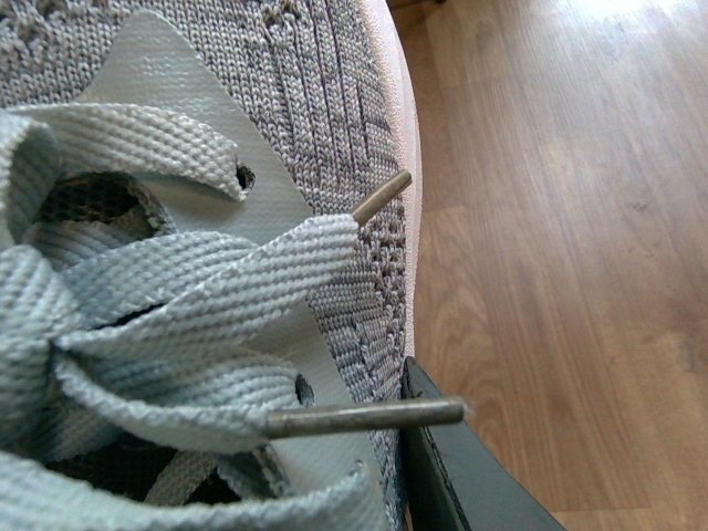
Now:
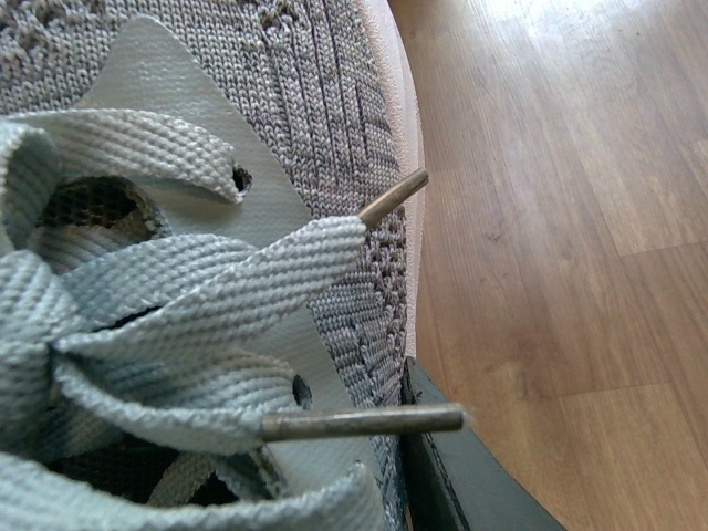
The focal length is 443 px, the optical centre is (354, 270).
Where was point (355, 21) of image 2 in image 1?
moved
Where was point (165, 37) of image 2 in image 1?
moved
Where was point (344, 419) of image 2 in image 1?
moved
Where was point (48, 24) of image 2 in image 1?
moved
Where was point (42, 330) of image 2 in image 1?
moved
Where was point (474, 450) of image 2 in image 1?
on the gripper
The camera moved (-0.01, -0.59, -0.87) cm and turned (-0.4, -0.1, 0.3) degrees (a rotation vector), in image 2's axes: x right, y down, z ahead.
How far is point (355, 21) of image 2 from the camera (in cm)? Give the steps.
Match in image 1: it moved, so can't triangulate
Estimated depth ≈ 10.5 cm
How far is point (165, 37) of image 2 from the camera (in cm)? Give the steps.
Match in image 1: it moved, so can't triangulate
Estimated depth ≈ 7.8 cm
